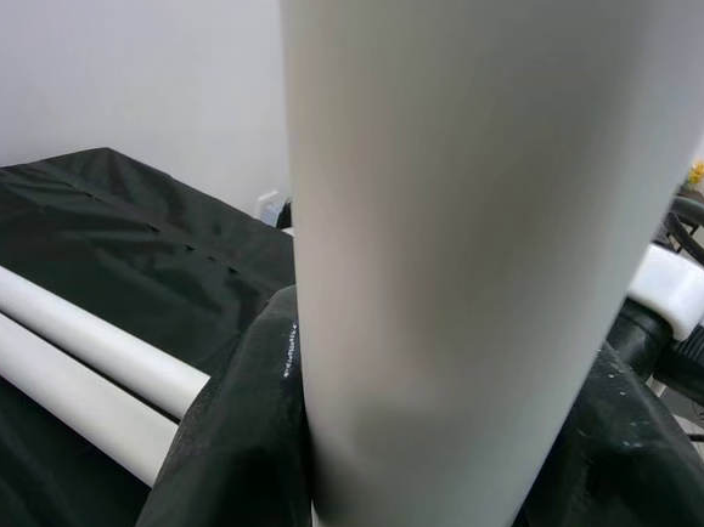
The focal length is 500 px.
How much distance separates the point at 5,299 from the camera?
361mm

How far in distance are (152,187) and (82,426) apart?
37.4 cm

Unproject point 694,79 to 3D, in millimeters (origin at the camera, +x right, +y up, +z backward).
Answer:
(32, 17, -45)

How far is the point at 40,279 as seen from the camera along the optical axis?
16.68 inches

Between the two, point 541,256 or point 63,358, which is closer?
point 541,256

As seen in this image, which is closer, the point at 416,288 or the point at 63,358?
the point at 416,288

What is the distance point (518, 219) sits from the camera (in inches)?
2.00

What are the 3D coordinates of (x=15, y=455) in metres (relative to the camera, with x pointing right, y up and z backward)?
(-0.203, -0.116, -0.300)

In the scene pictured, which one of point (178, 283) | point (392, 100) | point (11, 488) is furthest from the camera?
point (178, 283)

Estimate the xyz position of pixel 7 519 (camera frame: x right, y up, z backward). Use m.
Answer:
(-0.191, -0.142, -0.277)

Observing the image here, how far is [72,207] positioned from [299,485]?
1.840 ft

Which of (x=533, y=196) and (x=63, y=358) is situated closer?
(x=533, y=196)

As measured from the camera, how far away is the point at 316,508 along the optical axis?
0.222 ft

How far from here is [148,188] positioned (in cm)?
61.3

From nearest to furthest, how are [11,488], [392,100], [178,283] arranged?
[392,100], [11,488], [178,283]

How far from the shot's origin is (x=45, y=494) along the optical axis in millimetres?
291

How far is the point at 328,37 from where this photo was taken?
0.049m

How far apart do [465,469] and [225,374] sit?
1.26 inches

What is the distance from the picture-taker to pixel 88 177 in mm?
597

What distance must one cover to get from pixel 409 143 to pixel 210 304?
1.417ft

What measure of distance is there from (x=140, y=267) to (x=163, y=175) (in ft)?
0.709

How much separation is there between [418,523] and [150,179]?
0.642 m

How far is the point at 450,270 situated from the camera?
0.054m
